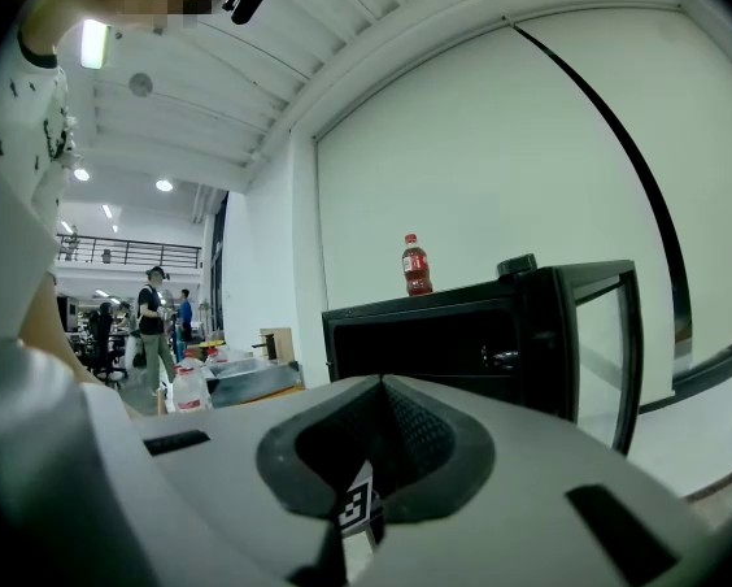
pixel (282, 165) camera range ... 150.0 centimetres
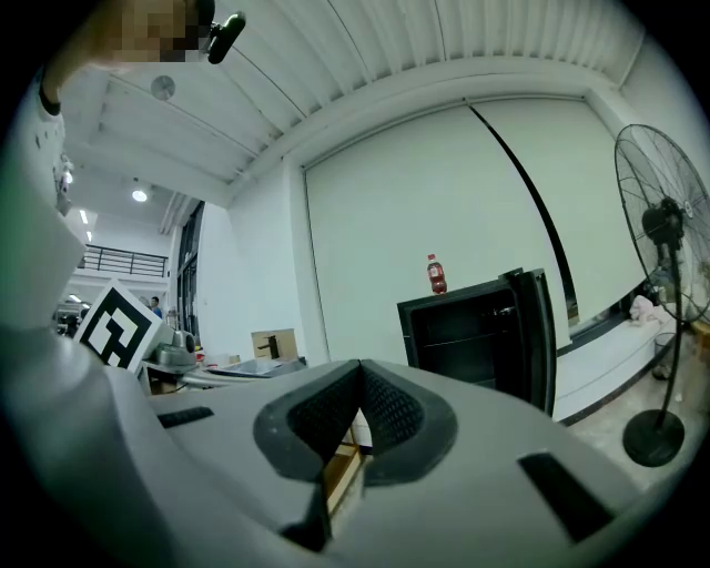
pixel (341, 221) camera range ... 134.6 centimetres
